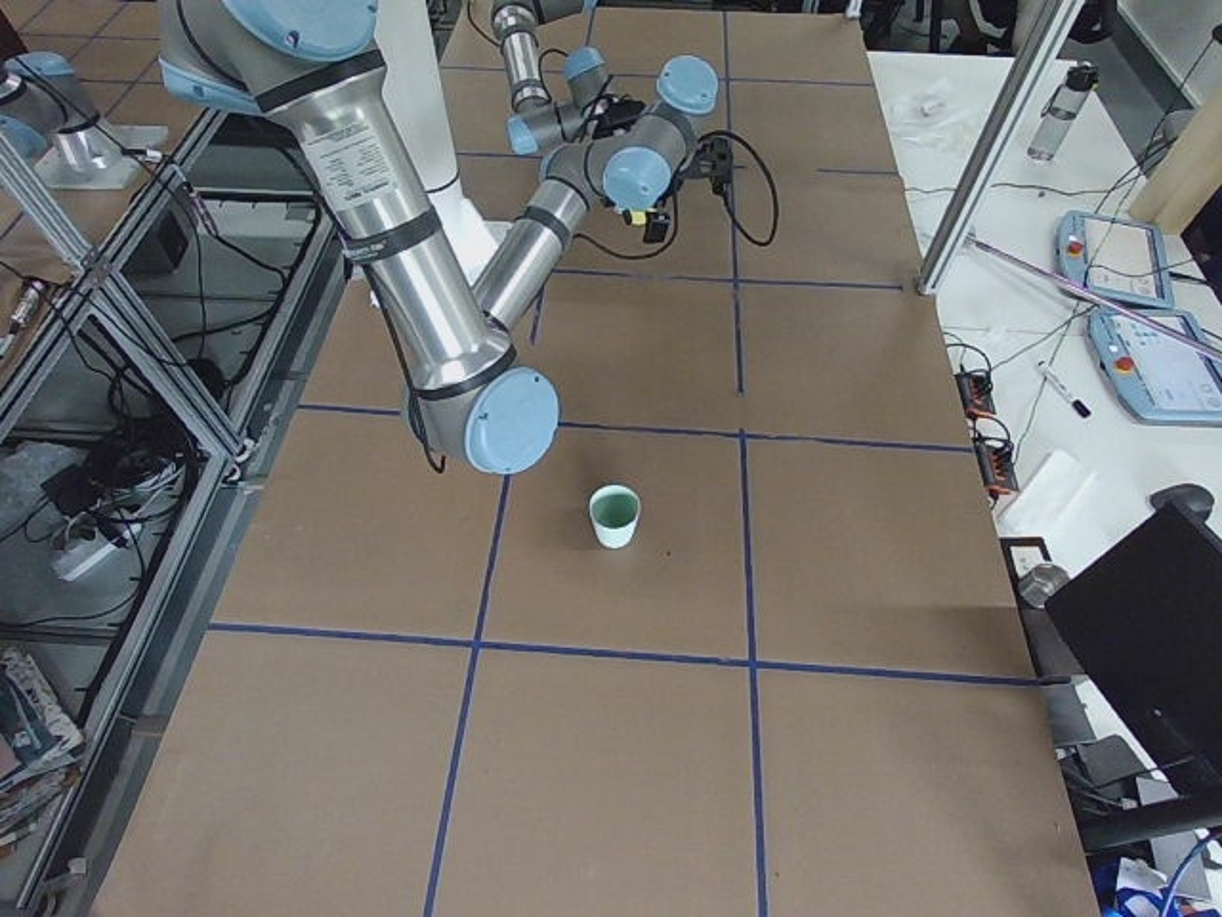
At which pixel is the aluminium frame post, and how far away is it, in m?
(1049, 33), 1.016 m
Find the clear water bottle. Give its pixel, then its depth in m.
(1066, 102), 1.814 m
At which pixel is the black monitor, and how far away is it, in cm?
(1138, 627), 83.9 cm
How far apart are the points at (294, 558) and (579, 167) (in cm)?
72.8
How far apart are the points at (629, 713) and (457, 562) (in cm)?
34.7
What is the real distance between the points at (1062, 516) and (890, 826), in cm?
68.2
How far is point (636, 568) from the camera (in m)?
1.093
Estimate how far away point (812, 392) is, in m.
1.296
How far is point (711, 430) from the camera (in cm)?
124.6
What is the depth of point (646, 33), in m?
2.074
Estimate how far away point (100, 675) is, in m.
1.711
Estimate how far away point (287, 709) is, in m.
0.972
